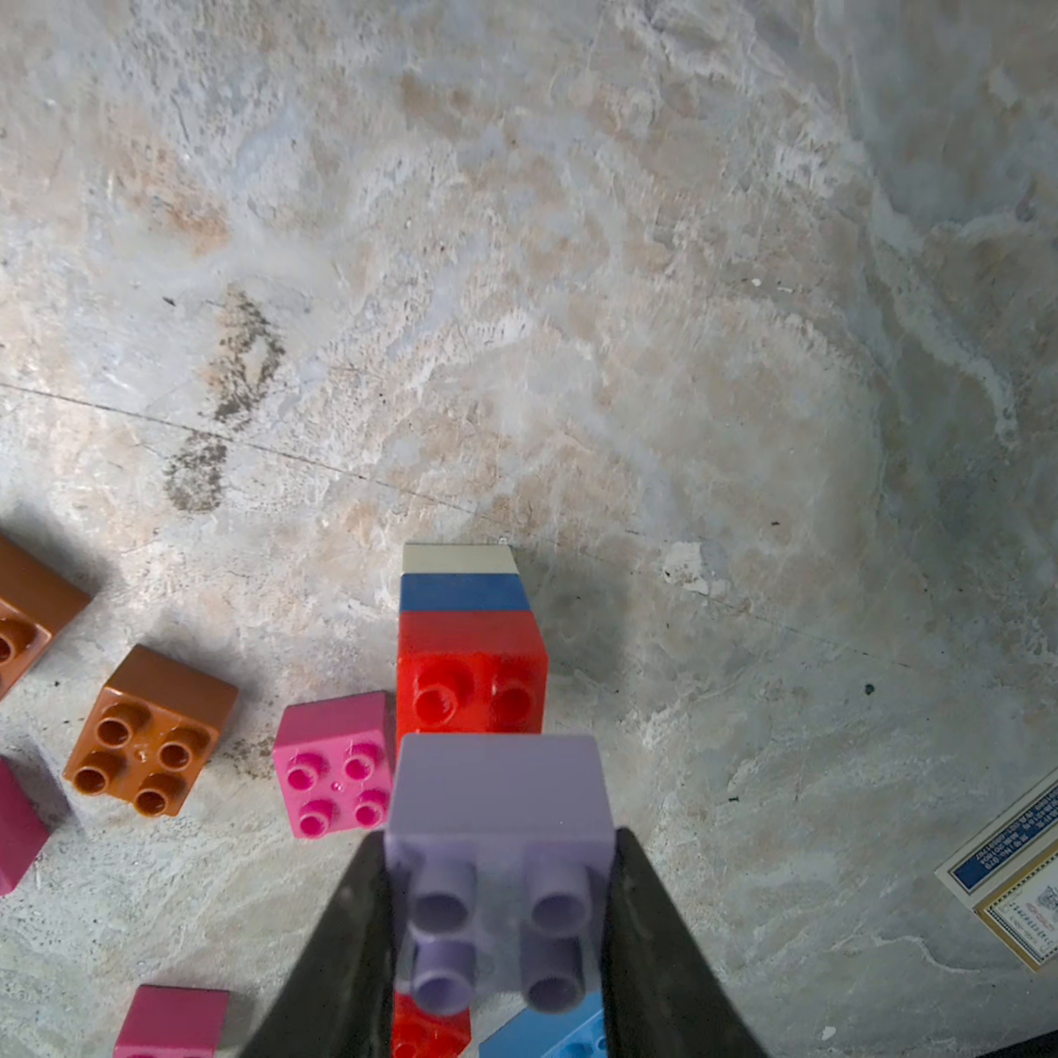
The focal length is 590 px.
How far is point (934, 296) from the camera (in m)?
0.169
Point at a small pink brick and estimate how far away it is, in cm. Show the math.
Location: (175, 1019)
Edge pixels: (125, 1021), (222, 1028)
Span in pixels = √((222 − 125)² + (1028 − 1021)²) = 97 px
Physical span ≈ 3.3 cm
Depth = focal length × physical span ÷ span in pixels = 590 × 3.3 ÷ 97 = 20.1 cm
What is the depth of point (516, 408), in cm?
16.3
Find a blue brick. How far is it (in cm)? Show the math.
Location: (434, 592)
Edge pixels: (401, 592), (525, 592)
Span in pixels = 525 − 401 = 124 px
Physical span ≈ 3.0 cm
Depth = focal length × physical span ÷ span in pixels = 590 × 3.0 ÷ 124 = 14.3 cm
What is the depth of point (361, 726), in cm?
17.1
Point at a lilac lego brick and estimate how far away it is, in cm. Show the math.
Location: (499, 839)
Edge pixels: (391, 875), (608, 875)
Span in pixels = 608 − 391 = 217 px
Physical span ≈ 3.0 cm
Depth = focal length × physical span ÷ span in pixels = 590 × 3.0 ÷ 217 = 8.2 cm
